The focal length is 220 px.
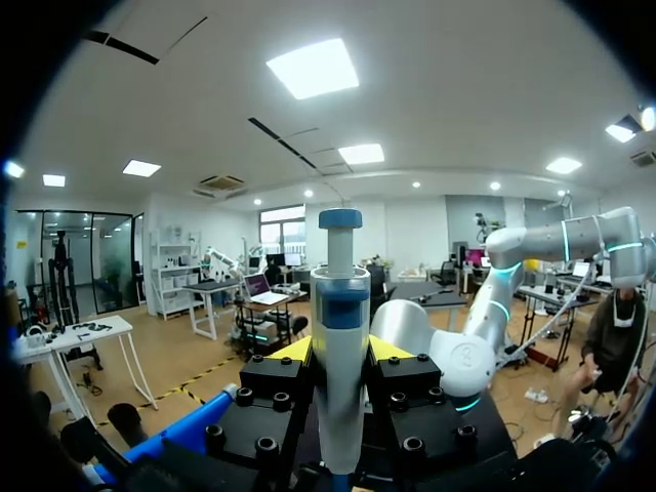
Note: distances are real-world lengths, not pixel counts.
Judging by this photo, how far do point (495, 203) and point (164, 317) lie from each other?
7954mm

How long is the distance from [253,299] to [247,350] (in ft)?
2.350

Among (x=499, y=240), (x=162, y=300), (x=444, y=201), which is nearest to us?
(x=499, y=240)

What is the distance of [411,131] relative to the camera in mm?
2246

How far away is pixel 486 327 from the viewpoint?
335 mm

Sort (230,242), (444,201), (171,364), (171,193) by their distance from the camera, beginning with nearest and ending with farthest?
(171,364) → (171,193) → (444,201) → (230,242)

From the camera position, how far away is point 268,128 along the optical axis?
6.798ft

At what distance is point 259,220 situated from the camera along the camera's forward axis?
617.5 centimetres

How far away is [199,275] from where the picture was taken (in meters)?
4.106

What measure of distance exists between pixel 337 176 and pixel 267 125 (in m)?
1.958

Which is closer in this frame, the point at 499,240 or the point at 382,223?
the point at 499,240

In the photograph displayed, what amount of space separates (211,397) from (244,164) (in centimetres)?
311.7

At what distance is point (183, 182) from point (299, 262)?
11.704ft

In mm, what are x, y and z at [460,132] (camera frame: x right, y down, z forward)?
(1524, -1550, 2086)

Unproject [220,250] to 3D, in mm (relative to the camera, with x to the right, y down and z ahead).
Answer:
(-2996, -149, 4957)

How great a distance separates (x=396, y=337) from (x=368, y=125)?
2.501 m

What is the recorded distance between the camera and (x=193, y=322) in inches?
107.00

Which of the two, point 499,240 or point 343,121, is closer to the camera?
point 499,240

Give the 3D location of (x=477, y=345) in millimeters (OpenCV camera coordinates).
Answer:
(194, 126, 243)

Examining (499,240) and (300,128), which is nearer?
(499,240)

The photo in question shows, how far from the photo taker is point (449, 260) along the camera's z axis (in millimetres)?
4511

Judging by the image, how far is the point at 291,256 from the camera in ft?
19.062

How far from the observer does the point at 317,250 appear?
572.8 cm
